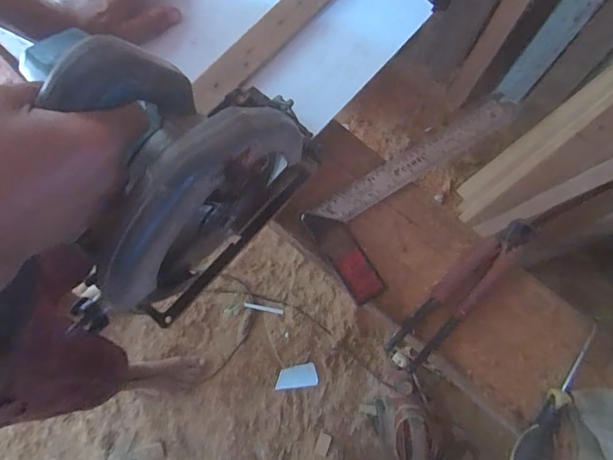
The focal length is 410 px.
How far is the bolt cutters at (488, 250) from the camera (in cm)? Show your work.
Edges: (534, 227), (402, 368)
Physical size ≈ 21.9 cm
Apparent size = sqrt((534 - 402)^2 + (368 - 227)^2) = 193 px
Distance from the camera = focal length * physical size / apparent size = 410 * 21.9 / 193 = 46.5 cm
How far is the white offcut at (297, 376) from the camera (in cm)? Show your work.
Edges: (275, 385), (318, 380)
Physical size ≈ 11.9 cm
Apparent size = sqrt((318 - 275)^2 + (385 - 380)^2) = 43 px
Distance from the camera = focal length * physical size / apparent size = 410 * 11.9 / 43 = 113.5 cm
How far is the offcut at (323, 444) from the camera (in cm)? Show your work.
Edges: (327, 433), (319, 455)
Physical size ≈ 6.1 cm
Apparent size = sqrt((327 - 319)^2 + (455 - 433)^2) = 23 px
Distance from the camera = focal length * physical size / apparent size = 410 * 6.1 / 23 = 108.7 cm
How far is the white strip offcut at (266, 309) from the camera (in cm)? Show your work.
Edges: (243, 305), (283, 312)
Physical size ≈ 11.5 cm
Apparent size = sqrt((283 - 243)^2 + (312 - 305)^2) = 41 px
Distance from the camera = focal length * physical size / apparent size = 410 * 11.5 / 41 = 115.0 cm
